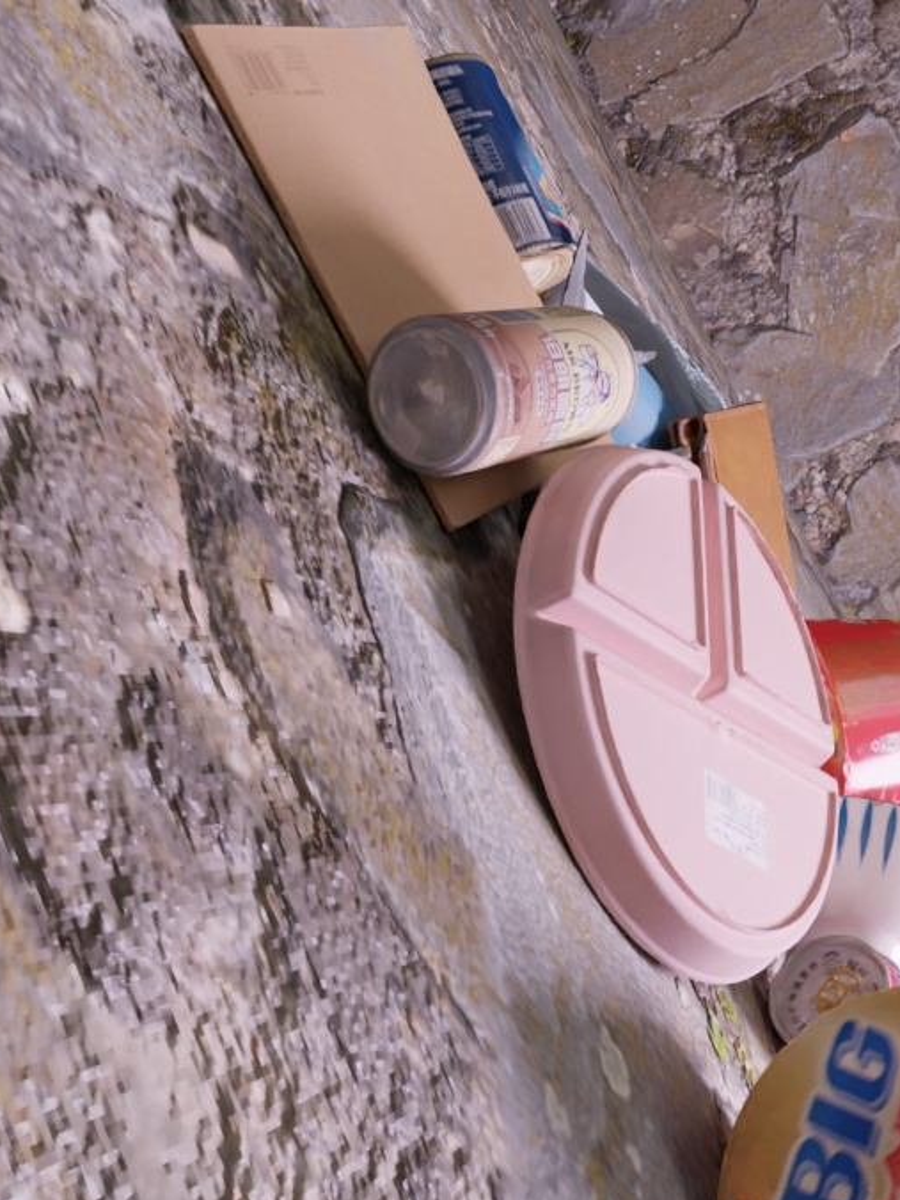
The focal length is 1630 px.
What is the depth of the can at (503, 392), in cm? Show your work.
Edges: (367, 400), (636, 382)
True size ≈ 10.5 cm
Size in the image = √((636 − 367)² + (400 − 382)²) = 270 px
Distance = focal length × true size ÷ size in the image = 1630 × 10.5 ÷ 270 = 63.4 cm
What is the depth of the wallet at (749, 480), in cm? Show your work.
Edges: (757, 401), (795, 594)
True size ≈ 12.4 cm
Size in the image = √((795 − 757)² + (594 − 401)²) = 197 px
Distance = focal length × true size ÷ size in the image = 1630 × 12.4 ÷ 197 = 102.6 cm
